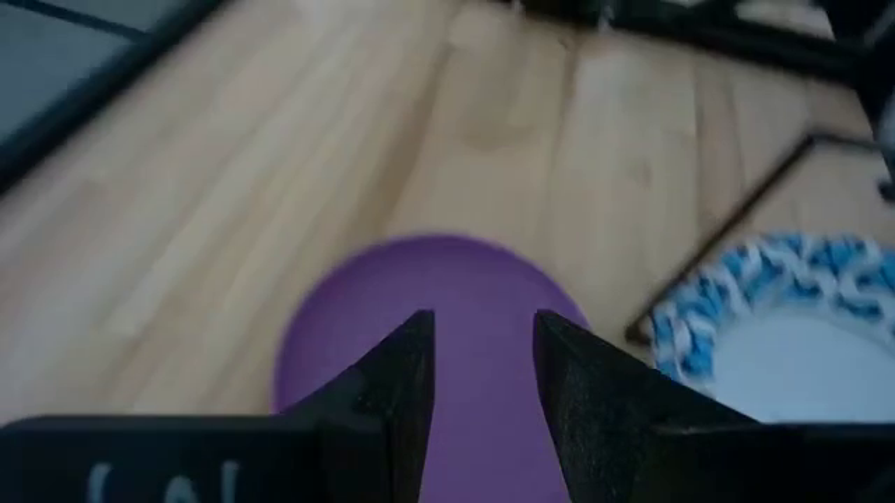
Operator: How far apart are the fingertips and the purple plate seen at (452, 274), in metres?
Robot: 0.216 m
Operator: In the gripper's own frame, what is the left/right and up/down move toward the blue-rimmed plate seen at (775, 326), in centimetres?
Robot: right: 15.5 cm, down: 5.6 cm
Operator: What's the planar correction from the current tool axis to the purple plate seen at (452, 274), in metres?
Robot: left: 0.010 m, down: 0.068 m
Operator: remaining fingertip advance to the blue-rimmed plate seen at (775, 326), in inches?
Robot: 4.2 in
